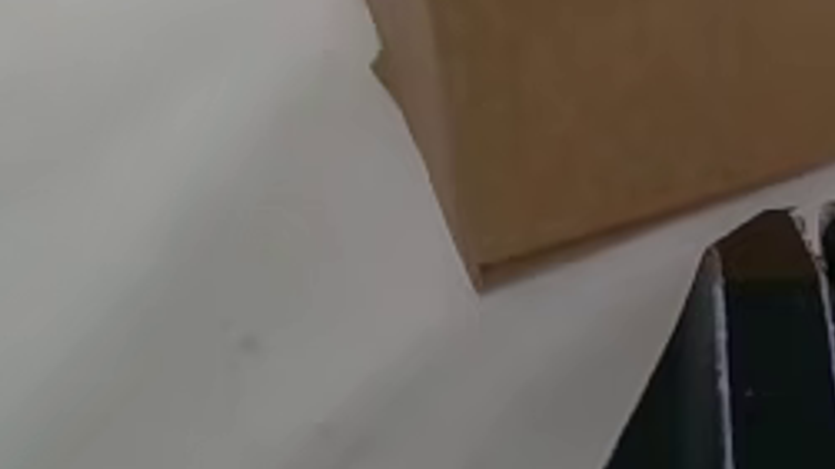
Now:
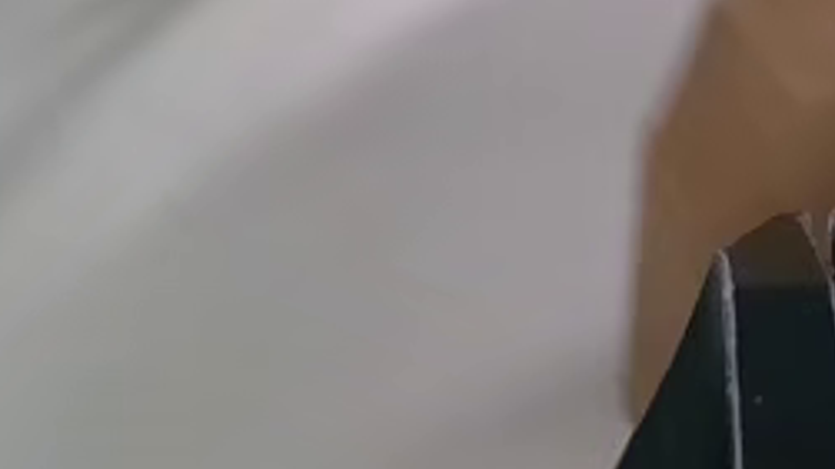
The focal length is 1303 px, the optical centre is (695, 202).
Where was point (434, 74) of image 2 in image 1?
out of view
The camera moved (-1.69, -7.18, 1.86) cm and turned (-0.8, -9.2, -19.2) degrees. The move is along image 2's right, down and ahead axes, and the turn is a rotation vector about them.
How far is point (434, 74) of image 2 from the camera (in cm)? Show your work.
Match in image 1: out of view, so can't triangulate
Depth ~ 22.0 cm
